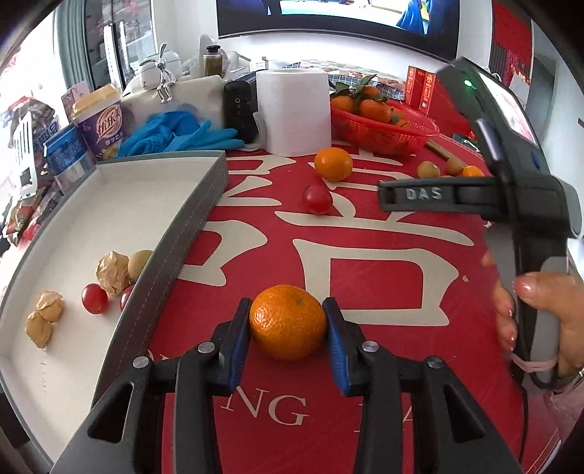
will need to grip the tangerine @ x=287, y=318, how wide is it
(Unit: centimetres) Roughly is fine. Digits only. 4
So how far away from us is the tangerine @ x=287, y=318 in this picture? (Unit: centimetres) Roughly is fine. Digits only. 9
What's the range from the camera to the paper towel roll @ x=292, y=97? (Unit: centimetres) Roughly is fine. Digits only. 19
